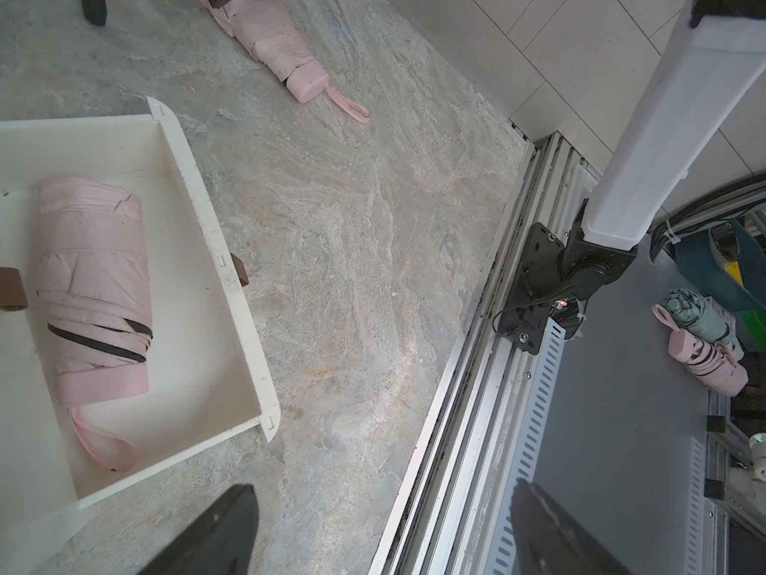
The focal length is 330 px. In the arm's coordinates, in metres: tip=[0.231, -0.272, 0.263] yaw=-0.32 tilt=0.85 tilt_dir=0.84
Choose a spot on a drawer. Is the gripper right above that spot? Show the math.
Drawer: pixel (214, 244)
Going straight down, the gripper lands at: (276, 438)
Offset right in the picture ≈ -0.070 m
Offset up in the picture ≈ 0.141 m
Picture right, in the arm's axes = (cos(yaw), sin(yaw)) = (cos(-0.32), sin(-0.32)) = (0.949, -0.315)
Picture up, in the arm's axes = (-sin(yaw), cos(yaw)) = (0.315, 0.949)
Move = offset right × picture right + offset up × picture up = -0.070 × (0.949, -0.315) + 0.141 × (0.315, 0.949) = (-0.022, 0.156) m
New position = tip + move = (0.231, -0.272) + (-0.022, 0.156) = (0.209, -0.116) m
Distance to move = √((-0.022)² + 0.156²) = 0.158 m
Lined up (within 0.02 m)? 0.158 ≥ 0.02, so no
